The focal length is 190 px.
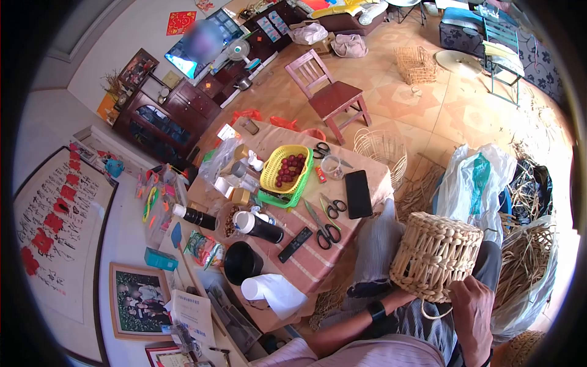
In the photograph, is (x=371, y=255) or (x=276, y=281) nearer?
(x=371, y=255)

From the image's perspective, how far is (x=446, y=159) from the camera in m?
0.813

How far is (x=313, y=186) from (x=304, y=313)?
0.516 metres

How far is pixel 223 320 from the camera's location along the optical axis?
628 mm

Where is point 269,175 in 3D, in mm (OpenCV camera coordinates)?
(-117, -49, 762)

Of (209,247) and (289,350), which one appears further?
(209,247)

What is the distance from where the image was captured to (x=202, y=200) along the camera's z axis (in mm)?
1023

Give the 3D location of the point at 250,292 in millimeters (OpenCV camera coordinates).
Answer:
(-140, 311, 481)

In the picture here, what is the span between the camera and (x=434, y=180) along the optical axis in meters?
0.820

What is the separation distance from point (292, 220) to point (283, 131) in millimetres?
478

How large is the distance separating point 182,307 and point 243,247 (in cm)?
40.3

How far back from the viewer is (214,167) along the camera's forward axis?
2.861 ft

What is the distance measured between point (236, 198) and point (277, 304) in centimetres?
39.8

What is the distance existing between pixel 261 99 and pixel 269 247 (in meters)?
2.128

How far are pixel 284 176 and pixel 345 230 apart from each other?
1.091 feet

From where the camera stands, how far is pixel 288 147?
0.748m

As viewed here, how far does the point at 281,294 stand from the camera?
52.7cm

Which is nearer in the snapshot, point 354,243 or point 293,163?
point 354,243

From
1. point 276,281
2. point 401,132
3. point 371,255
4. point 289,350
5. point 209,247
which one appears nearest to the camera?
point 289,350

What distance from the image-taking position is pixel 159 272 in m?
0.821

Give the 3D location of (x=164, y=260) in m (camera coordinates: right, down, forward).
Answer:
(-0.664, 0.361, 0.708)

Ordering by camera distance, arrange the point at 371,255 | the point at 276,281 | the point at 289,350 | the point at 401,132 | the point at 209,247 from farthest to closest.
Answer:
1. the point at 401,132
2. the point at 209,247
3. the point at 276,281
4. the point at 371,255
5. the point at 289,350

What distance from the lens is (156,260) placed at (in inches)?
26.54
